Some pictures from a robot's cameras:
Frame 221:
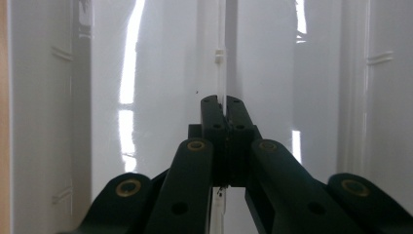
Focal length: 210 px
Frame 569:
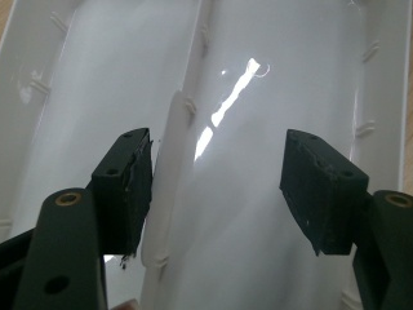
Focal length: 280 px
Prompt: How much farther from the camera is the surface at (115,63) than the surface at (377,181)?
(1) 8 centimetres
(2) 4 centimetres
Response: 2

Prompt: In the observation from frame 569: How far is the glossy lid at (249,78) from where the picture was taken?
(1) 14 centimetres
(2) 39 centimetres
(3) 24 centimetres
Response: 1

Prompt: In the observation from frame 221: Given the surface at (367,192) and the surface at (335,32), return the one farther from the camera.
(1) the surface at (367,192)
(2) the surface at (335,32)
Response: 2

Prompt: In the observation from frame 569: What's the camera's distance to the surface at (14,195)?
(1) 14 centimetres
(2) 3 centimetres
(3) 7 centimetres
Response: 1

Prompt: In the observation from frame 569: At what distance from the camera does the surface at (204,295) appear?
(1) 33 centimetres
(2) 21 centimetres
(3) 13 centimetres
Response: 3

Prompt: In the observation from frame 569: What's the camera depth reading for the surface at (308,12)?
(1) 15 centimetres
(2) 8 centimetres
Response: 1

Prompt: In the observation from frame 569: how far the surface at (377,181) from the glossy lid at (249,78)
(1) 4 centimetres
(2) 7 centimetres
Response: 2

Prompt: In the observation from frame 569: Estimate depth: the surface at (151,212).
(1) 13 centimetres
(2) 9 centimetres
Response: 1

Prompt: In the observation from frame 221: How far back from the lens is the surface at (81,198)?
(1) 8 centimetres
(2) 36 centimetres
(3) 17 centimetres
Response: 3

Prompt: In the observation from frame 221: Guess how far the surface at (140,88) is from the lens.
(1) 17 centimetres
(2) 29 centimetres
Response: 1

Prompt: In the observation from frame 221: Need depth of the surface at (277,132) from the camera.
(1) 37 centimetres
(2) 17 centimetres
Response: 2

